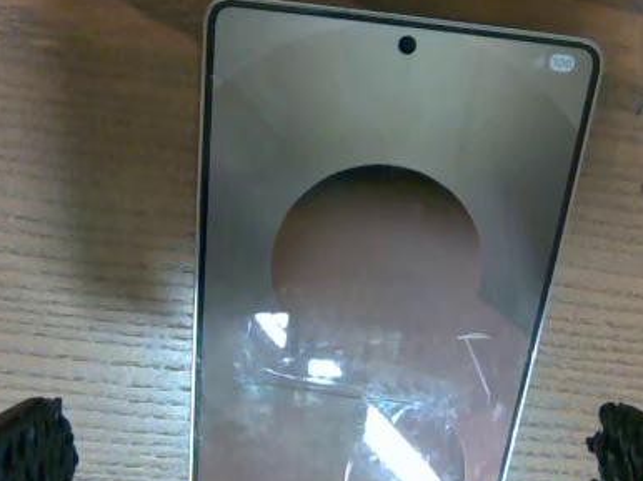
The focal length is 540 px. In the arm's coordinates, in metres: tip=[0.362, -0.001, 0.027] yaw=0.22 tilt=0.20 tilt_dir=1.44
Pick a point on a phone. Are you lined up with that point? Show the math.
Phone: pixel (397, 123)
Going straight down, the gripper lands at: (329, 344)
Offset right in the picture ≈ 0.014 m
Offset up in the picture ≈ 0.052 m
Picture right, in the arm's axes = (cos(yaw), sin(yaw)) = (cos(0.22), sin(0.22)) = (0.976, 0.218)
Picture up, in the arm's axes = (-sin(yaw), cos(yaw)) = (-0.218, 0.976)
Move = offset right × picture right + offset up × picture up = 0.014 × (0.976, 0.218) + 0.052 × (-0.218, 0.976) = (0.002, 0.054) m
New position = tip + move = (0.362, -0.001) + (0.002, 0.054) = (0.364, 0.053) m
Distance to move = √(0.002² + 0.054²) = 0.054 m
Lined up (within 0.02 m)? 0.054 ≥ 0.02, so no
